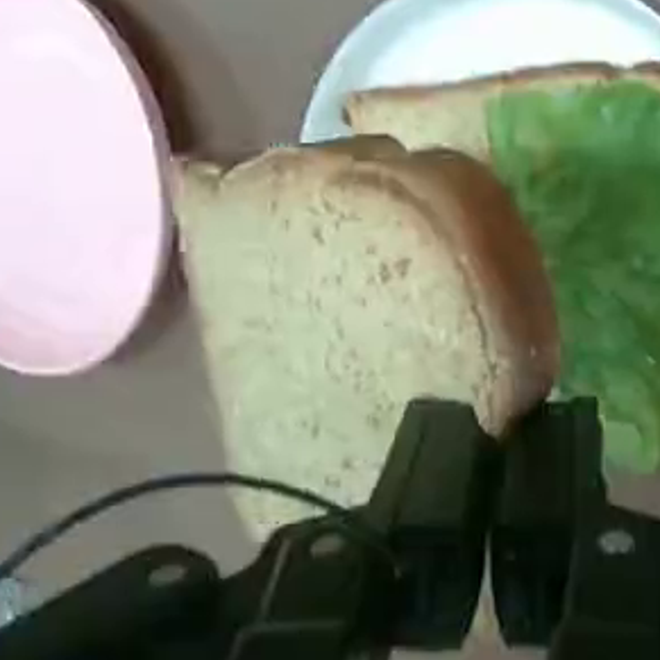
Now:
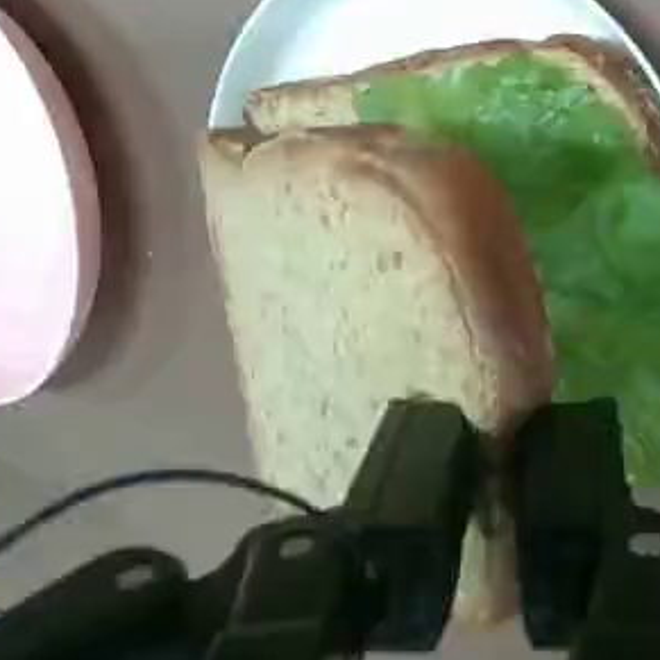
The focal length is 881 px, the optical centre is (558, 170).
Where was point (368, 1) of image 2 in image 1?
[465, 21]
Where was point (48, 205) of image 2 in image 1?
[122, 189]
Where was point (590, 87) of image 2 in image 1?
out of view
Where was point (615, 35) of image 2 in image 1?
out of view
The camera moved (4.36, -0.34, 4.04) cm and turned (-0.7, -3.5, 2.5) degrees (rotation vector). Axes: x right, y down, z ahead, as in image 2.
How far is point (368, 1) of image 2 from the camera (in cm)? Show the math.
Match in image 1: (465, 21)
Lens distortion: small
Without the rotation = (465, 21) rotated by (0.7, 3.5, -2.5) degrees = (512, 14)
Disparity in x = 512 - 368 = 144 px
Pixels from centre = 512 - 558 = -46 px
Depth = (focal length * move right - pixels from centre * move ahead) / disparity = (881 * 4.36 - (-46) * 4.04) / 144 = (3841.16 - (-185.84)) / 144 = 4027 / 144 = 28.0 cm
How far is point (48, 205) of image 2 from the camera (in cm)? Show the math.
Match in image 1: (122, 189)
Lens distortion: small
Without the rotation = (122, 189) rotated by (0.7, 3.5, -2.5) degrees = (188, 195)
Disparity in x = 188 - 48 = 140 px
Pixels from centre = 188 - 558 = -370 px
Depth = (focal length * move right - pixels from centre * move ahead) / disparity = (881 * 4.36 - (-370) * 4.04) / 140 = (3841.16 - (-1494.8)) / 140 = 5335.96 / 140 = 38.1 cm
